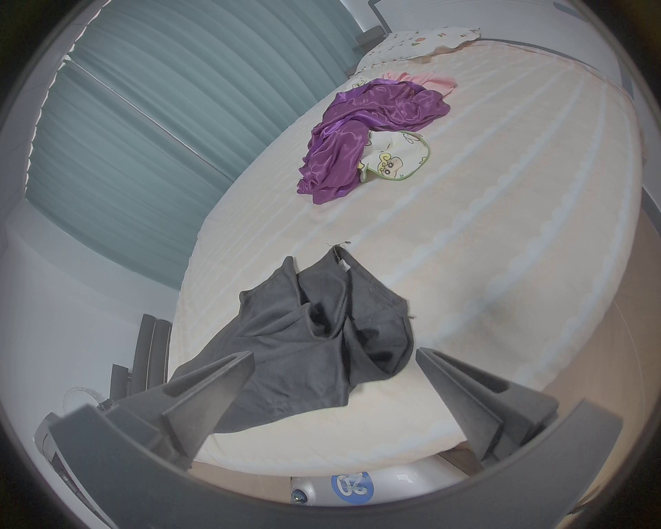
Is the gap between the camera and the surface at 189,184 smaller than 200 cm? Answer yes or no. Yes.
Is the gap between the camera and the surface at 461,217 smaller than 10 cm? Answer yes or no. No.
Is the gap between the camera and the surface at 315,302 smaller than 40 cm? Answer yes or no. Yes.
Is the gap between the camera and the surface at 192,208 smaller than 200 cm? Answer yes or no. Yes.
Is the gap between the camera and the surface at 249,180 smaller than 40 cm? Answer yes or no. No.
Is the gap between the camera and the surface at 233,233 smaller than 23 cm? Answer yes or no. No.
